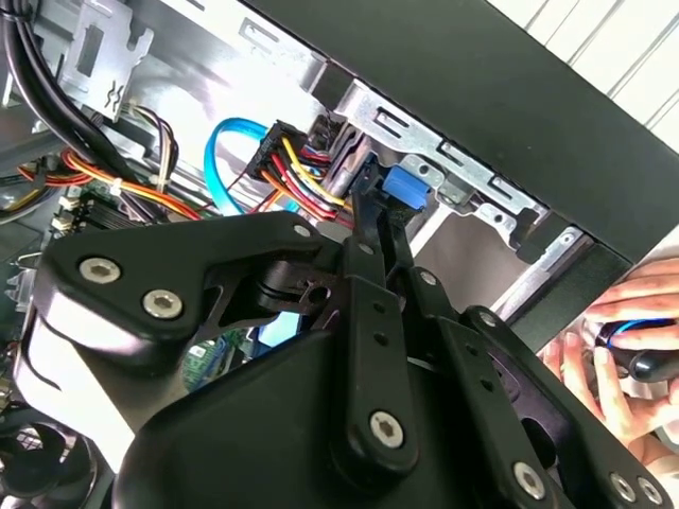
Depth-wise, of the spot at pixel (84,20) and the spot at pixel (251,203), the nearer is the spot at pixel (84,20).
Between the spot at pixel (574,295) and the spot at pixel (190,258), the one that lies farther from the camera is the spot at pixel (574,295).
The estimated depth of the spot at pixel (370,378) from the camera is 7.2 cm.
